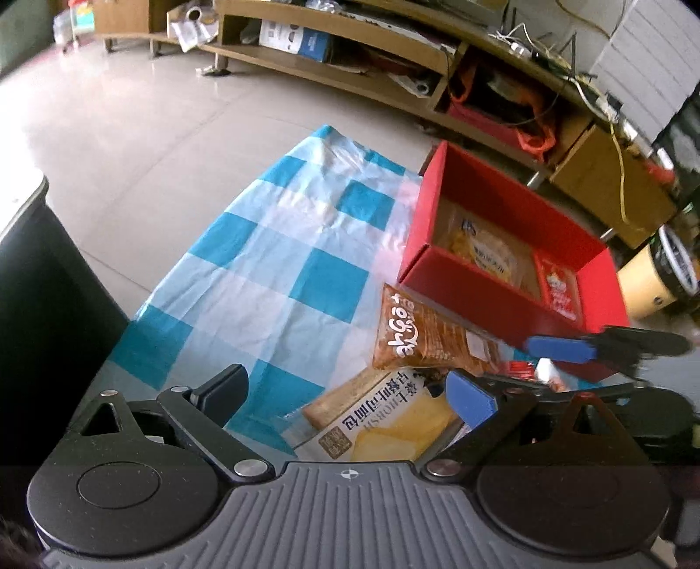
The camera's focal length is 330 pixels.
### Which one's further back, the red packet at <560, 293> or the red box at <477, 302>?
the red packet

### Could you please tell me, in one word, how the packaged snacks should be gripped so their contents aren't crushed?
Gently

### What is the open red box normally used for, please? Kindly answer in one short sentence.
It is normally used for holding or storing items.

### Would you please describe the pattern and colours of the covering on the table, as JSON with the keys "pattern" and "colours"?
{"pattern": "checked", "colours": ["blue", "white"]}

